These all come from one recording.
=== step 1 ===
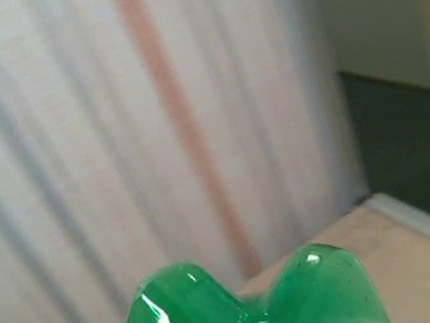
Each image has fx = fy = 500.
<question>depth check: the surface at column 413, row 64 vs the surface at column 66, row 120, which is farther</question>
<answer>The surface at column 413, row 64.</answer>
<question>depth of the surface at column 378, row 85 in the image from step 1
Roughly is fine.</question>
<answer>Around 336 cm.</answer>
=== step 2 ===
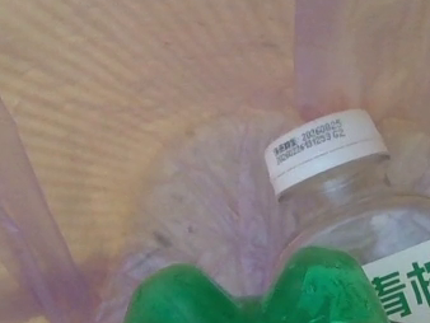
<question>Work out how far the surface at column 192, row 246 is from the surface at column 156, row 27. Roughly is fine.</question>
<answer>Around 11 cm.</answer>
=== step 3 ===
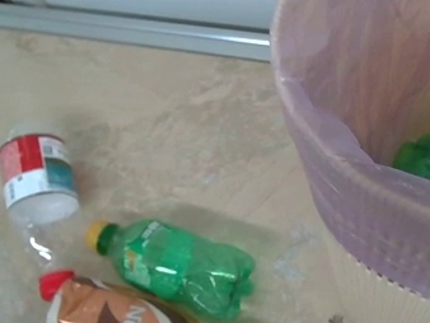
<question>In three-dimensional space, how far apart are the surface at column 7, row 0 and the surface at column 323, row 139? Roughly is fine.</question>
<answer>Around 79 cm.</answer>
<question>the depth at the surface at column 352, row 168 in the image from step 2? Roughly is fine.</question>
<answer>Around 15 cm.</answer>
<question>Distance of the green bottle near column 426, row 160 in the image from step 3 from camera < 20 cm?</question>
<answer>No.</answer>
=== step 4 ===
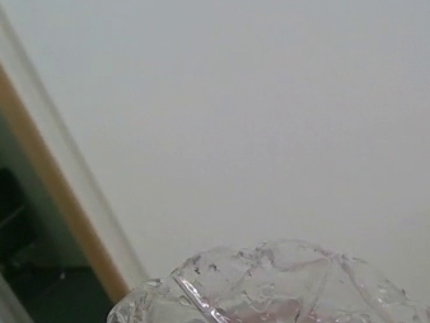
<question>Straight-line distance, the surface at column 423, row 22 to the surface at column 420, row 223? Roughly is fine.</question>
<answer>Around 20 cm.</answer>
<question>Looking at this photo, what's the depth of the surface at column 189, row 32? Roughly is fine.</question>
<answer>Around 54 cm.</answer>
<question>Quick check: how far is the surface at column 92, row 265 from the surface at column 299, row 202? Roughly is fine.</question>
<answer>Around 45 cm.</answer>
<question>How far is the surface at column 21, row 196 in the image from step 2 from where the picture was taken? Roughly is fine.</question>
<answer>Around 15 cm.</answer>
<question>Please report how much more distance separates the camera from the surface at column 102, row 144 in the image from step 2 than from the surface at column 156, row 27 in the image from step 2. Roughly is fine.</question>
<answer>Around 5 cm.</answer>
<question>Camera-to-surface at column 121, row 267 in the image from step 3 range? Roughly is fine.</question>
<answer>Around 43 cm.</answer>
